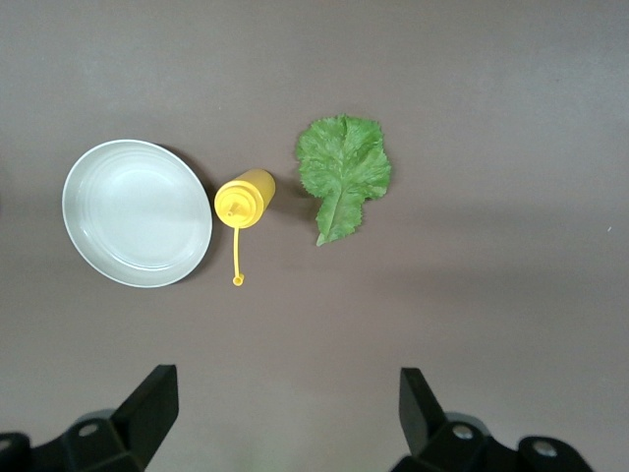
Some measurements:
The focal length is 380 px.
Input: Determine where the yellow squeeze bottle lies with respect to the gripper's fingertips, reporting x, y, z in centimetres with camera axes x right, y down, z forward.
Output: (-6.0, -9.3, 19.3)
Input: In centimetres, what are the coordinates of the leaf in a camera-aligned frame (x right, y down, z forward) whose origin is the gripper's fingertip point?
Output: (4.8, -14.9, 31.6)
